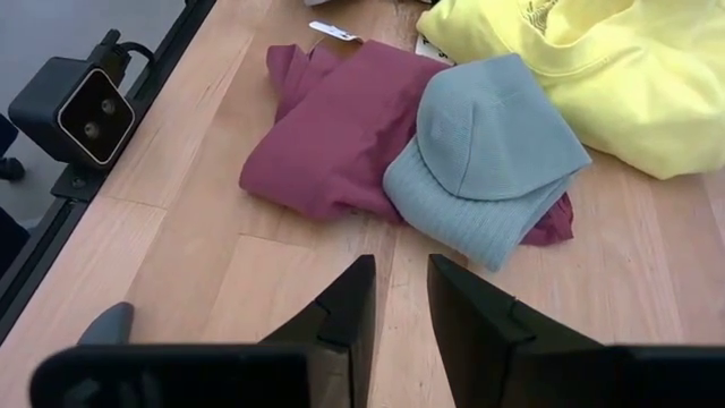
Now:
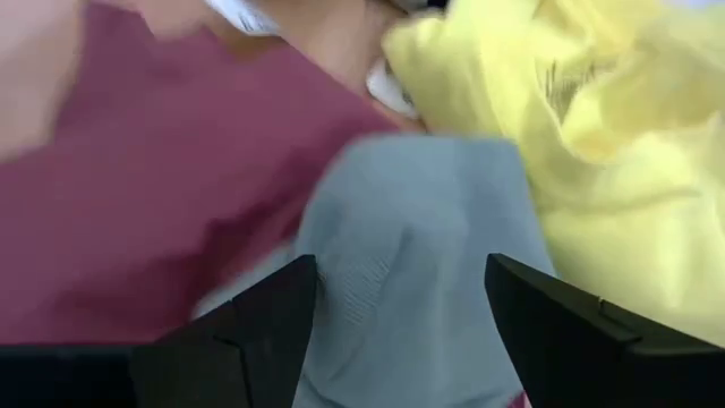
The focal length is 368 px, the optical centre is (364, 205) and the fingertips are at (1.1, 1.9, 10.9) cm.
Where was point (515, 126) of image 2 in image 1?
[516, 44]
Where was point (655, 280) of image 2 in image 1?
[628, 108]
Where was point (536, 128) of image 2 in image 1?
[529, 41]
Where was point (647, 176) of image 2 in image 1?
[602, 47]
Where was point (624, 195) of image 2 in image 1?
[593, 62]
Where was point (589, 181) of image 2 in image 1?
[570, 60]
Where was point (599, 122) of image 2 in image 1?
[567, 26]
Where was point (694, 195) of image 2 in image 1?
[636, 50]
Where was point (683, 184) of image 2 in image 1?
[626, 45]
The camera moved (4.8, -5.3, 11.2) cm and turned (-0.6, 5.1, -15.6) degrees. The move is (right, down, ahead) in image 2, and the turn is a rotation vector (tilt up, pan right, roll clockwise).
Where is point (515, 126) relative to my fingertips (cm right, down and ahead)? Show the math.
Match in image 1: (516, 44)
Lens distortion: small
With the camera's turn undone = (516, 44) rotated by (0.6, -5.1, 15.6) degrees = (516, 86)
Parallax in y = 86 - 126 = -40 px
Pixels from centre = 86 - 205 = -119 px
Depth = (focal length * move down - pixels from centre * move ahead) / parallax = (368 * (-5.3) - (-119) * 11.2) / (-40) = (-1950.4 - (-1332.8)) / (-40) = -617.6 / (-40) = 15.4 cm
Right of the camera = (x - centre x) * depth / focal length = (515 - 364) * 15.4 / 368 = 6.3 cm
Down from the camera = (y - centre y) * depth / focal length = (126 - 205) * 15.4 / 368 = -3.3 cm
Offset = (right, down, depth) - fingertips = (6.3, -3.3, 15.4) - (1.1, 1.9, 10.9) = (5.2, -5.2, 4.5) cm
Between the fingers? no
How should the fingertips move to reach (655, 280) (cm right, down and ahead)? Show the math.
Match in image 1: (628, 108)
Lens distortion: small
With the camera's turn undone = (628, 108) rotated by (0.6, -5.1, 15.6) degrees = (597, 176)
Parallax in y = 176 - 280 = -104 px
Pixels from centre = 176 - 205 = -29 px
Depth = (focal length * move down - pixels from centre * move ahead) / parallax = (368 * (-5.3) - (-29) * 11.2) / (-104) = (-1950.4 - (-324.8)) / (-104) = -1625.6 / (-104) = 15.6 cm
Right of the camera: about 12.5 cm
Down from the camera: about 3.2 cm
Offset = (right, down, depth) - fingertips = (12.5, 3.2, 15.6) - (1.1, 1.9, 10.9) = (11.4, 1.3, 4.7) cm
Between the fingers? no
